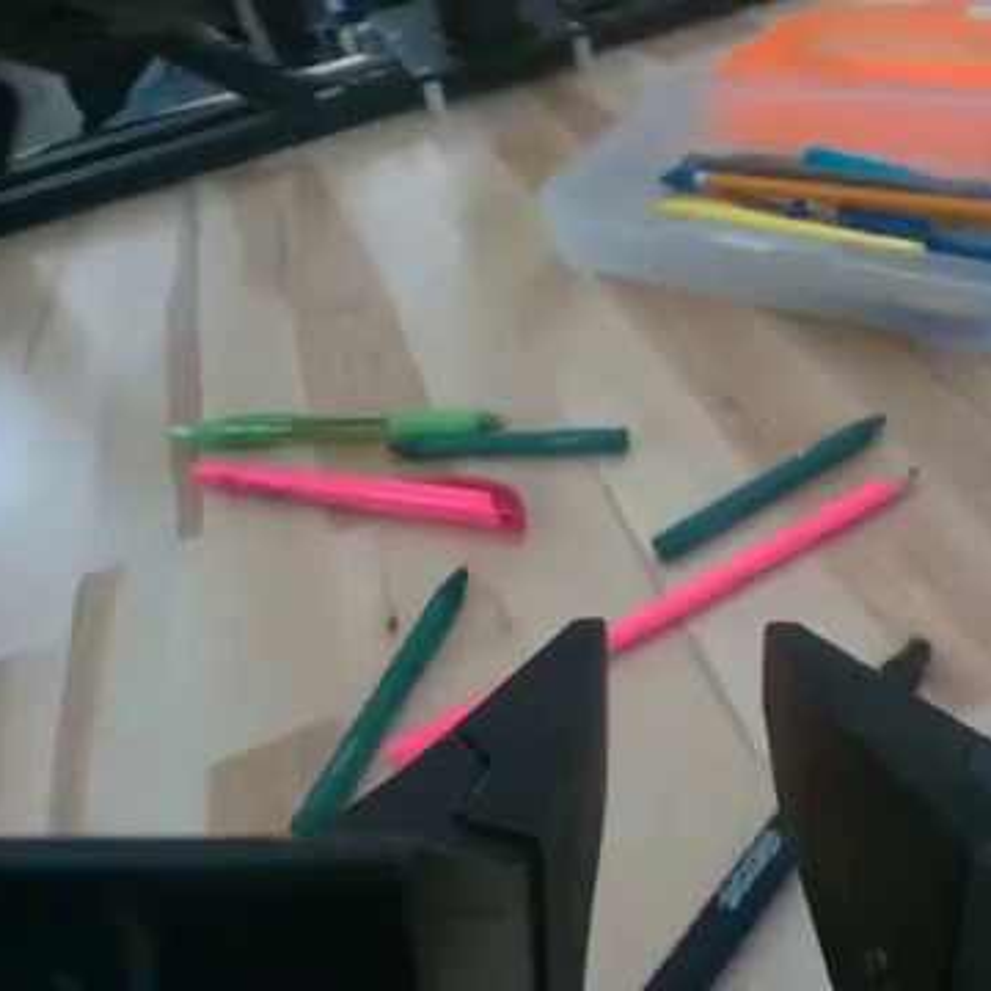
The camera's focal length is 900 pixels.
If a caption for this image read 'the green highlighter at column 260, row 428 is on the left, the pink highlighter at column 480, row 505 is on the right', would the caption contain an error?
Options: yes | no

no

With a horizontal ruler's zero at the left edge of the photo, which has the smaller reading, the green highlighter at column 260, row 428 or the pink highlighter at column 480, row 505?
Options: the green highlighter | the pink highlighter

the green highlighter

